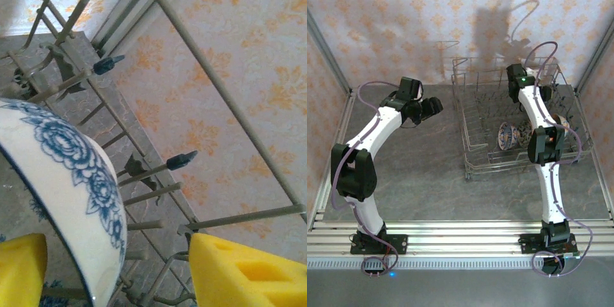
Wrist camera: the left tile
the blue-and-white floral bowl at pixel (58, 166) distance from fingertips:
4 centimeters
